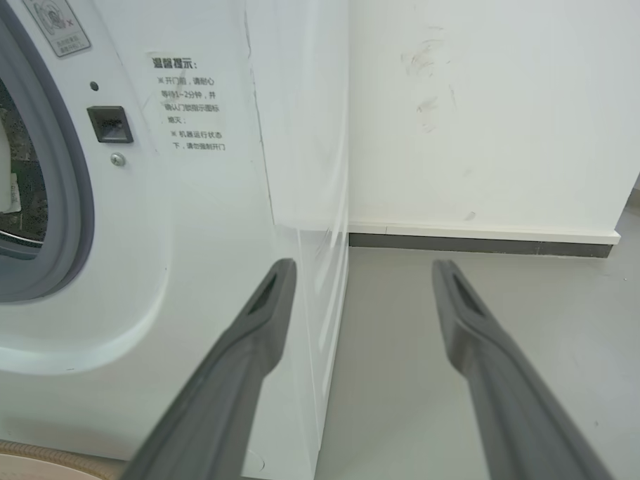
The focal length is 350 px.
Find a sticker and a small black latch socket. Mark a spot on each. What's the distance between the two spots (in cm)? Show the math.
Sticker: at (183, 85), depth ≈ 17.6 cm
Small black latch socket: at (105, 114), depth ≈ 20.8 cm
Offset across the image ≈ 6.5 cm
Depth offset = 20.8 - 17.6 = 3.2 cm
Total distance = √(offset across the image² + depth offset²) = √(6.5² + 3.2²) = 7.2 cm
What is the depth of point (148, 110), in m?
0.184
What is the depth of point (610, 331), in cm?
70.9
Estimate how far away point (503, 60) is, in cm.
68.6
